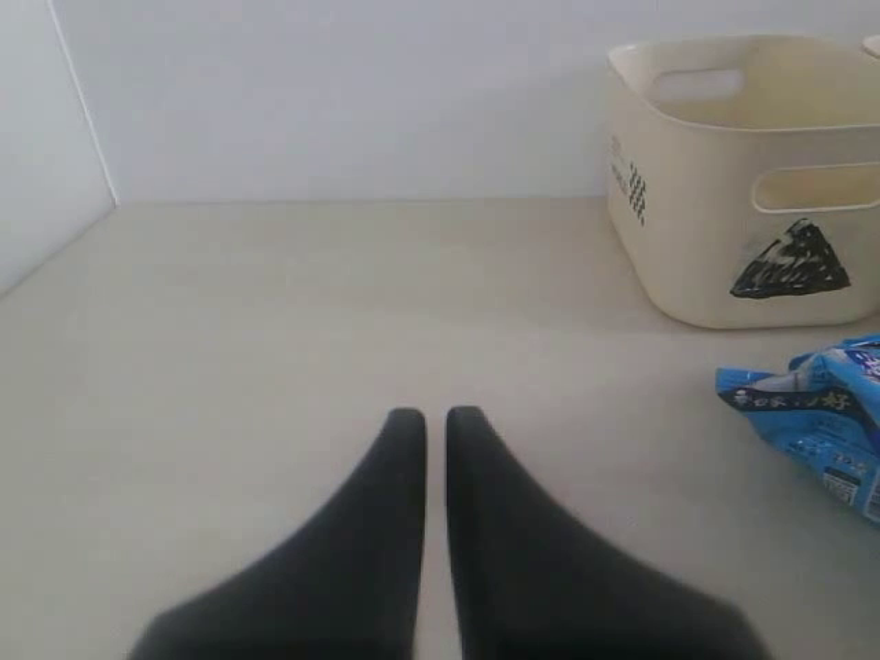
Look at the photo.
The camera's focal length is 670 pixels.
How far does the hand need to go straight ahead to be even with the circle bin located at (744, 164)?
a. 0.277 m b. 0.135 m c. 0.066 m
a
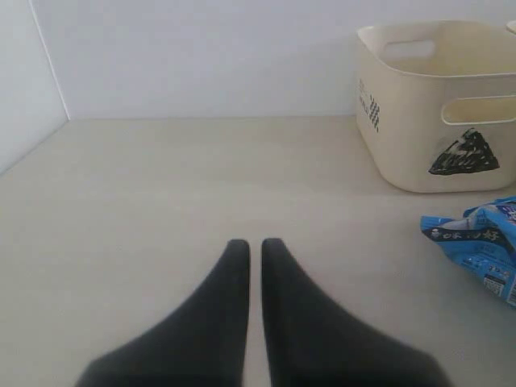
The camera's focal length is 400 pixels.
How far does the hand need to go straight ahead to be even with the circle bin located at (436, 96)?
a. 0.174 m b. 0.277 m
b
